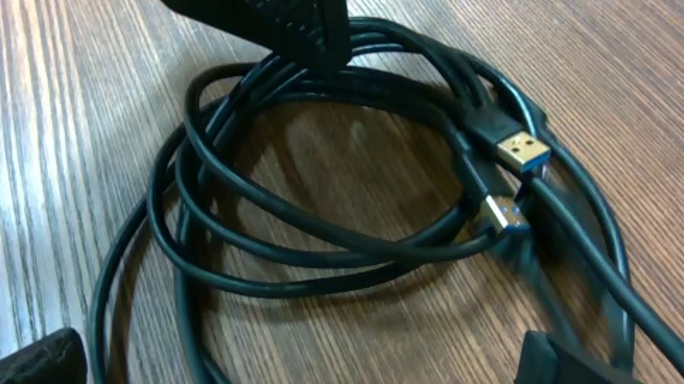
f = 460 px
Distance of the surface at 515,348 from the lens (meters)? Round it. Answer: 0.16 meters.
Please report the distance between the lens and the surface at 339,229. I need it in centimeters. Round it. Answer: 14 centimeters.
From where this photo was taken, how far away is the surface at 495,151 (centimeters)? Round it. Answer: 16 centimeters.
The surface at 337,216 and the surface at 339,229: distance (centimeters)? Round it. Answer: 4 centimeters.
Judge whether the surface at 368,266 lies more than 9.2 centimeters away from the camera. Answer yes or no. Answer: Yes.
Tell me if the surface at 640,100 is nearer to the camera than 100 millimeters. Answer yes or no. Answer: No.
